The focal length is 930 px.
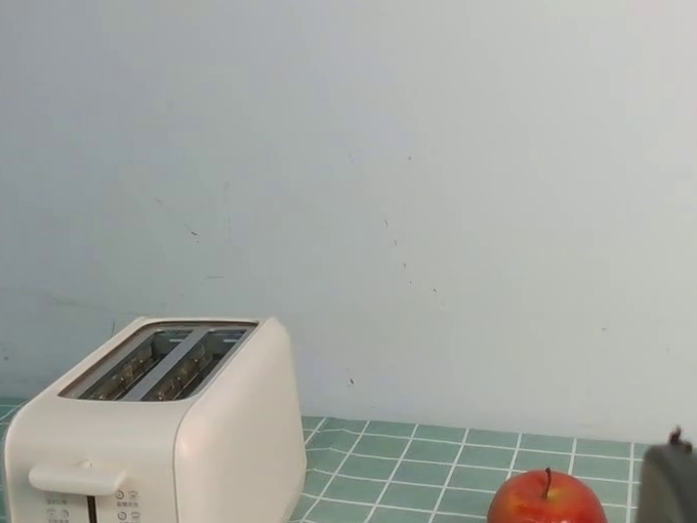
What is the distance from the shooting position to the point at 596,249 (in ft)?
2.58

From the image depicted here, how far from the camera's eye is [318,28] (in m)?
0.80

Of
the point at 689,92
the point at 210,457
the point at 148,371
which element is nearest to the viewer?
the point at 210,457

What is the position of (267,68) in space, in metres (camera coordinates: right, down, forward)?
(-0.072, -0.171, 0.826)

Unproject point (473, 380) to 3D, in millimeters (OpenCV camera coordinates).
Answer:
(115, 111, 859)

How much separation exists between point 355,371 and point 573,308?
218 millimetres

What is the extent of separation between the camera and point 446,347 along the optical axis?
85.7cm

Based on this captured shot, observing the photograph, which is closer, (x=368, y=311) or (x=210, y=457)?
(x=210, y=457)

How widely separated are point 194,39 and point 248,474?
0.42m

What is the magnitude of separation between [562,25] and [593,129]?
87 millimetres

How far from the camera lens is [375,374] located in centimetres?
88.9

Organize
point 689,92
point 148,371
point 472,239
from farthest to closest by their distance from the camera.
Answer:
point 472,239
point 689,92
point 148,371

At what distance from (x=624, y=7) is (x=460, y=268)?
0.826 ft

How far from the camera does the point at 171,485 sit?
1.709 ft

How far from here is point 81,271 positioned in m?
0.95

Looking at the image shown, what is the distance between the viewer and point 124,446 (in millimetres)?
524

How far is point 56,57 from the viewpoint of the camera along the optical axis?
0.89 m

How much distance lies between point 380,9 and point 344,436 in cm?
39.6

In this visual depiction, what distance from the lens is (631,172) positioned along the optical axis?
760 millimetres

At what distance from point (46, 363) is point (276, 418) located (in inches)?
17.24

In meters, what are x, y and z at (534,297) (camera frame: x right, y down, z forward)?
(0.163, 0.032, 0.816)

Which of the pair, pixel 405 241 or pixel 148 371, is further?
pixel 405 241

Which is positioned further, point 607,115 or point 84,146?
point 84,146
